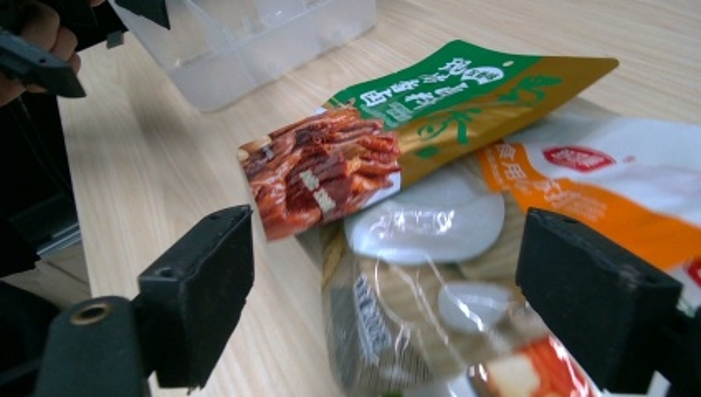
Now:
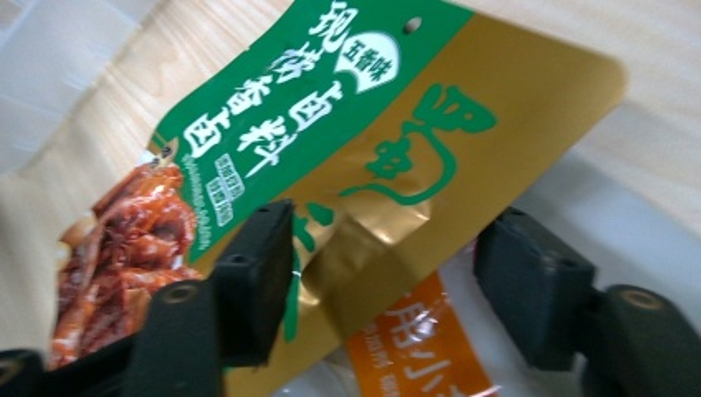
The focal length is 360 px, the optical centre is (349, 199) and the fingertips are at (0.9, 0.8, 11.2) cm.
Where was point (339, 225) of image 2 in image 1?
[485, 112]
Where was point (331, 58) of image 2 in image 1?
[457, 76]
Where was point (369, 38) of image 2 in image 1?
[482, 68]
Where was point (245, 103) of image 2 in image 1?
[402, 88]
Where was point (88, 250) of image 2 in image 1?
[281, 142]
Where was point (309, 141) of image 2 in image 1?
[453, 98]
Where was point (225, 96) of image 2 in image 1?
[387, 85]
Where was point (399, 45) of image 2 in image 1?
[502, 69]
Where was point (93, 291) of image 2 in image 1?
[298, 152]
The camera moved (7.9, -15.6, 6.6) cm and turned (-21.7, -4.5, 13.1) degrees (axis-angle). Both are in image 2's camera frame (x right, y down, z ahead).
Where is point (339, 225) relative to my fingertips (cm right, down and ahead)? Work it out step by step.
Same point in image 1: (485, 112)
Lens distortion: small
Without the rotation = (485, 112) rotated by (21.7, 4.5, -13.1) degrees = (504, -105)
Shift in y = -105 - 225 = -330 px
Pixels from centre = -105 - 199 = -304 px
Depth = (focal length * move down - pixels from centre * move ahead) / shift = (360 * (-15.6) - (-304) * 6.6) / (-330) = (-5616 - (-2006.4)) / (-330) = -3609.6 / (-330) = 10.9 cm
Right of the camera = (x - centre x) * depth / focal length = (339 - 349) * 10.9 / 360 = -0.3 cm
Down from the camera = (y - centre y) * depth / focal length = (225 - 199) * 10.9 / 360 = 0.8 cm
Offset = (right, down, depth) - fingertips = (-0.3, 0.8, 10.9) - (0.9, 0.8, 11.2) = (-1.2, 0.0, -0.3) cm
Is that point where the fingertips would close? yes
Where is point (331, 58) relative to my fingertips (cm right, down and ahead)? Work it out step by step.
Same point in image 1: (457, 76)
Lens distortion: small
Without the rotation = (457, 76) rotated by (21.7, 4.5, -13.1) degrees = (463, -150)
Shift in y = -150 - 58 = -208 px
Pixels from centre = -150 - 199 = -349 px
Depth = (focal length * move down - pixels from centre * move ahead) / shift = (360 * (-15.6) - (-349) * 6.6) / (-208) = (-5616 - (-2303.4)) / (-208) = -3312.6 / (-208) = 15.9 cm
Right of the camera = (x - centre x) * depth / focal length = (331 - 349) * 15.9 / 360 = -0.8 cm
Down from the camera = (y - centre y) * depth / focal length = (58 - 199) * 15.9 / 360 = -6.2 cm
Offset = (right, down, depth) - fingertips = (-0.8, -6.2, 15.9) - (0.9, 0.8, 11.2) = (-1.7, -7.0, 4.7) cm
Is that point where the fingertips would close? no
